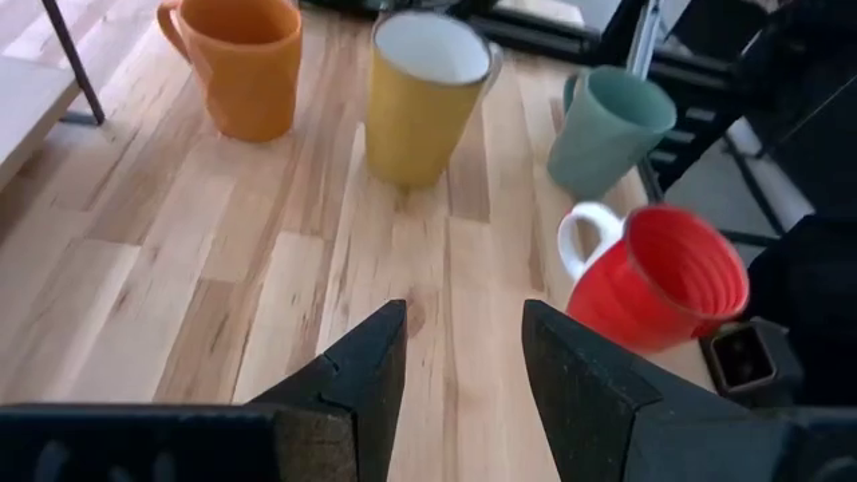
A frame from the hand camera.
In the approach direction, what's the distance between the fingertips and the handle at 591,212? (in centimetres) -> 20.0 cm
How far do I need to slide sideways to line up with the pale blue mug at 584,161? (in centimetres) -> right 13.4 cm
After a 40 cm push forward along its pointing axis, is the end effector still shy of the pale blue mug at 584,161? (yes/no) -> no
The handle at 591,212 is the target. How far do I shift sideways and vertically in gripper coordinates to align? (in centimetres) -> right 10.2 cm and down 2.7 cm
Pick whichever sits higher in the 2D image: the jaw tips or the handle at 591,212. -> the handle at 591,212
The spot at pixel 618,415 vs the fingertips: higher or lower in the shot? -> lower
